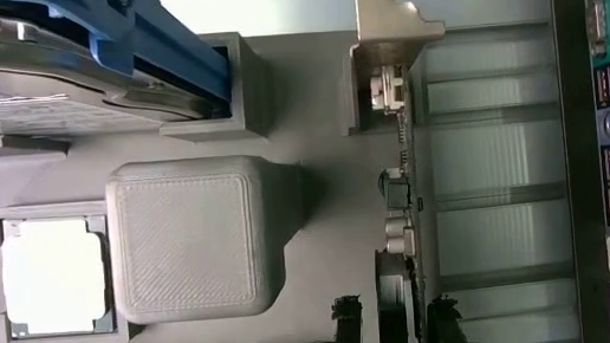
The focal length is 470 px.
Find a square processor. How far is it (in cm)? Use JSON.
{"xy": [54, 274], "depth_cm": 20.3}
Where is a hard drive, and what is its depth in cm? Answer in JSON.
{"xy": [109, 19], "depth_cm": 8.9}
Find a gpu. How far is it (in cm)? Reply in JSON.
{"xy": [403, 267], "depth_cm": 14.9}
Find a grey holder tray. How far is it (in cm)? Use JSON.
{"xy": [310, 127], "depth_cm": 21.9}
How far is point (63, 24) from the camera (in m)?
0.082
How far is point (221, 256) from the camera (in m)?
0.080
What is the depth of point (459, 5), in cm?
22.4
